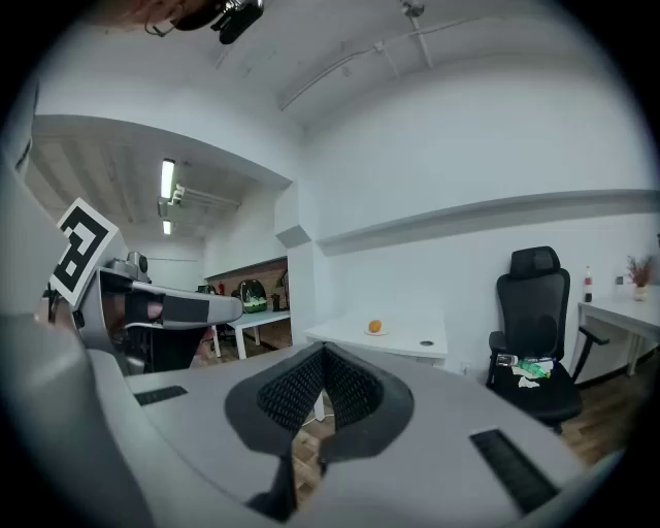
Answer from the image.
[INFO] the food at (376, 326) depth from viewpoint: 84.0 cm
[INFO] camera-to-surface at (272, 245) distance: 201.2 cm
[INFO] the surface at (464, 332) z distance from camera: 84.6 cm
